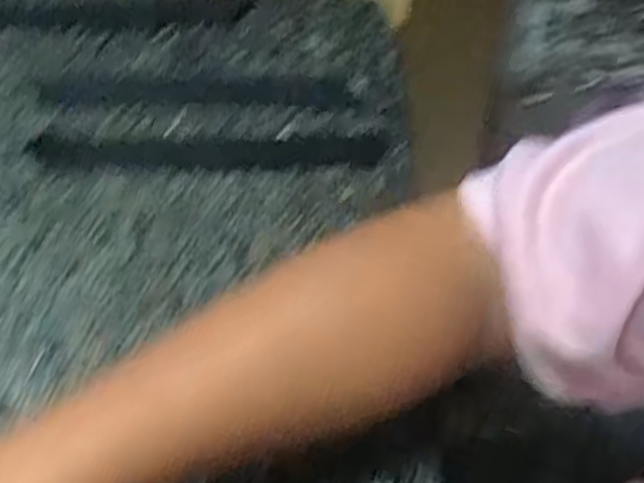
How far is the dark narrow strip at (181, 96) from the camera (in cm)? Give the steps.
Edges: (38, 86), (354, 96)
Actual size: about 20.5 cm
Apparent size = sqrt((354 - 38)^2 + (96 - 86)^2) = 316 px
Focal length: about 770 px
Depth = focal length * actual size / apparent size = 770 * 20.5 / 316 = 50.0 cm
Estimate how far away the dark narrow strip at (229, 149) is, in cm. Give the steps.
Edges: (27, 149), (386, 151)
Actual size: about 21.9 cm
Apparent size = sqrt((386 - 27)^2 + (151 - 149)^2) = 359 px
Depth = focal length * actual size / apparent size = 770 * 21.9 / 359 = 47.0 cm
